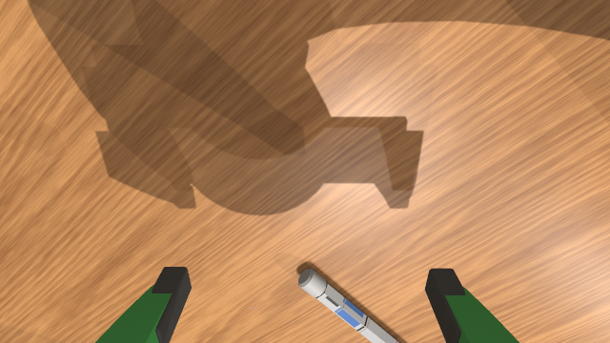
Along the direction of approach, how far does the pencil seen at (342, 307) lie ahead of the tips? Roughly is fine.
About 2 cm

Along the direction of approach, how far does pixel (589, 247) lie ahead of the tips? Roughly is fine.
About 3 cm

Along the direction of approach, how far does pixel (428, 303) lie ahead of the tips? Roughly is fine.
About 3 cm

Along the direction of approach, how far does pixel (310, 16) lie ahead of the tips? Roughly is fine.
About 3 cm

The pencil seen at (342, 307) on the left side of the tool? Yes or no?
No

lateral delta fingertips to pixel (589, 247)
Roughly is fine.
Right: 12 cm

